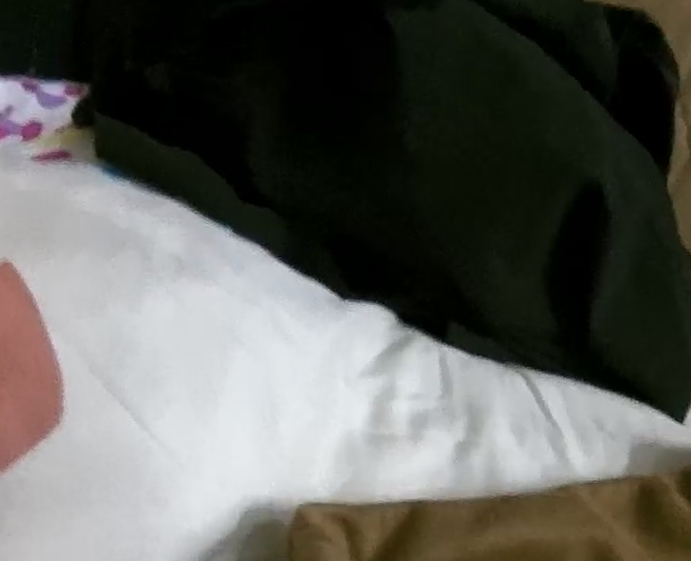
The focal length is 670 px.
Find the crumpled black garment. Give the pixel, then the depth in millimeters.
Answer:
[406,145], 223 millimeters

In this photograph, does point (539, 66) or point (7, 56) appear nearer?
point (539, 66)

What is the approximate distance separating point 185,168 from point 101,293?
80 millimetres

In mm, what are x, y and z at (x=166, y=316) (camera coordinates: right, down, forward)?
(-50, 9, 184)

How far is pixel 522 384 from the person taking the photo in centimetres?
24.9

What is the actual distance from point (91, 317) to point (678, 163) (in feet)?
1.03

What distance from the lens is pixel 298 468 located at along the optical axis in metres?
0.19

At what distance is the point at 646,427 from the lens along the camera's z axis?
0.25 meters

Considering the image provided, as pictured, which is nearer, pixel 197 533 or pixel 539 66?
pixel 197 533

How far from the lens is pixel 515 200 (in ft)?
0.77

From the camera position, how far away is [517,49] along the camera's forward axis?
234 mm

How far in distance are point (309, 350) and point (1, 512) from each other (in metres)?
0.11

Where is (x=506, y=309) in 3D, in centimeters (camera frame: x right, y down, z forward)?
(6.1, 0.9, 24.8)

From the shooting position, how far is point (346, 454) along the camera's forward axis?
20.6 cm

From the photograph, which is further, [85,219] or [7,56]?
[7,56]

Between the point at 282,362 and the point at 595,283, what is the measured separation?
12.7 cm

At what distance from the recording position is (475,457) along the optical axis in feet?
0.72

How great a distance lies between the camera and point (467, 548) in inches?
6.52
